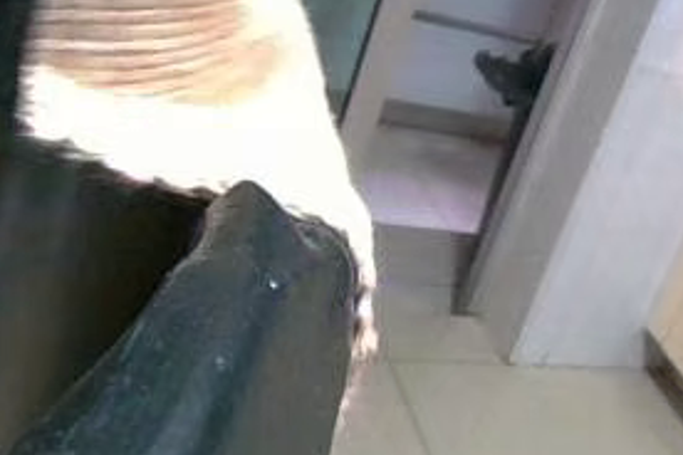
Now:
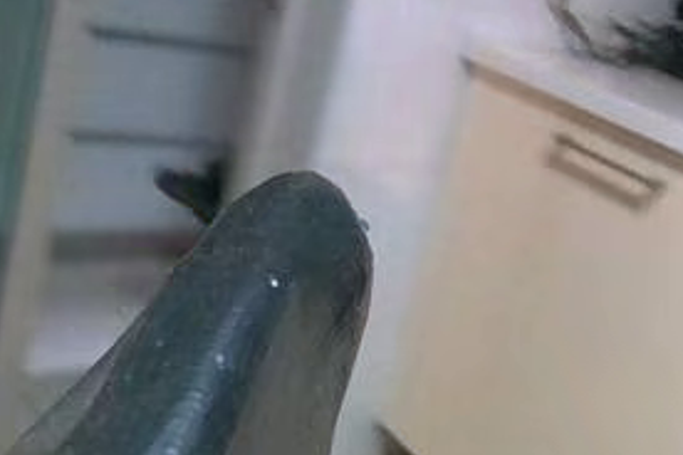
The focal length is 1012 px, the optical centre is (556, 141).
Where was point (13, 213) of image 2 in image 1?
[361, 70]
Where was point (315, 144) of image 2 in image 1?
[637, 50]
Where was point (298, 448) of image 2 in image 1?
on the gripper
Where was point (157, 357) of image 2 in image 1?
on the gripper
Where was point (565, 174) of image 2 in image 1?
out of view
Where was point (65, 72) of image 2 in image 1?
out of view
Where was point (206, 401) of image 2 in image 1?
on the gripper
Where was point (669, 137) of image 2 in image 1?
out of view
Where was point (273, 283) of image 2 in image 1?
on the gripper
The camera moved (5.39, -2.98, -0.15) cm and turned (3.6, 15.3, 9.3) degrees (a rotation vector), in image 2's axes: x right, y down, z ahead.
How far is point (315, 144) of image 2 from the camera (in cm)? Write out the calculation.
Match in image 1: (637, 50)
Lens distortion: small
Corrected for the turn = (637, 50) rotated by (-3.6, -15.3, -9.3) degrees = (355, 123)
Shift in x = 355 - 315 = 40 px
Pixels from centre = 355 - 556 = -201 px
Depth = (focal length × move right - pixels from centre × move ahead) / shift = (1012 × 5.39 - (-201) × (-0.15)) / 40 = (5454.68 - 30.15) / 40 = 5424.53 / 40 = 135.6 cm
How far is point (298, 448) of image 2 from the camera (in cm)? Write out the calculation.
Match in image 1: it moves with the camera, so can't triangulate
Estimated depth ≈ 7.9 cm
